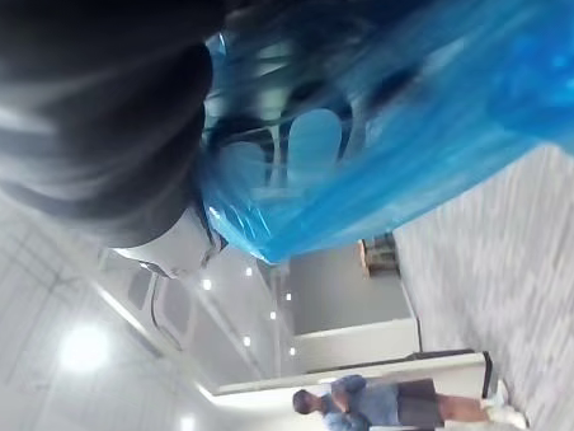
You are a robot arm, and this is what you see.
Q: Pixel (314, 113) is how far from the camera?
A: About 83 mm.
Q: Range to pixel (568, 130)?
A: About 104 mm.
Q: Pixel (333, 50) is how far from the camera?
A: About 77 mm.
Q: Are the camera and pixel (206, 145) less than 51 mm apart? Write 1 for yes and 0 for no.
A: 0
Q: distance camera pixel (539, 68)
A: About 96 mm.
